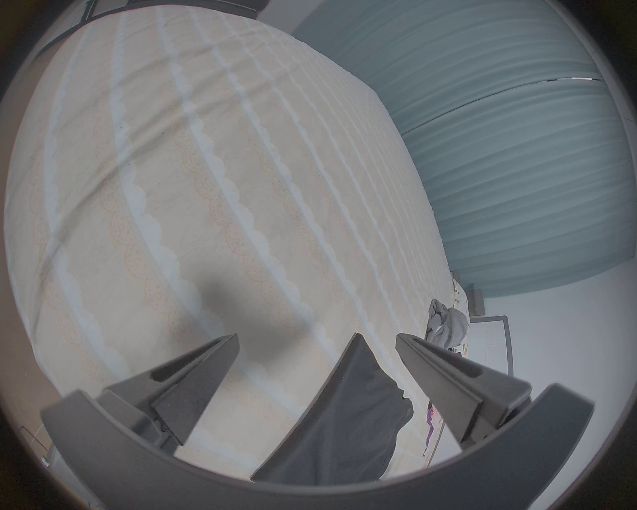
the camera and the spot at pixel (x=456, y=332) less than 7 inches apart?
No
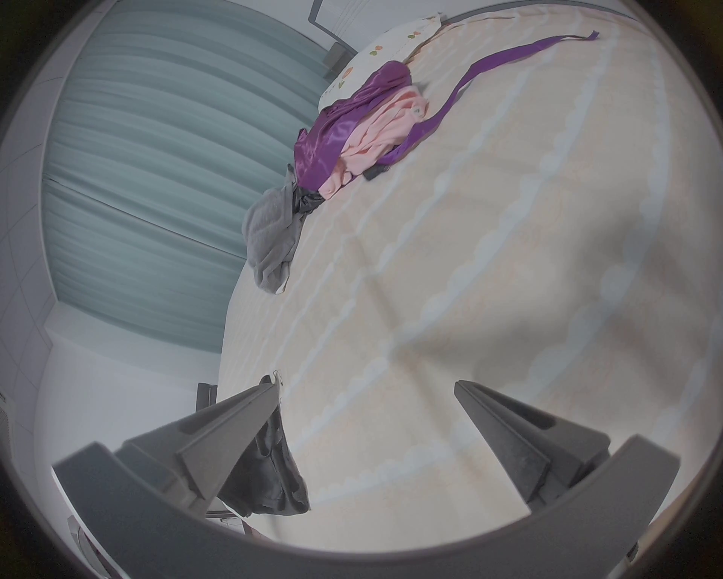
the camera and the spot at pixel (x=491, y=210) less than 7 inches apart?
Yes
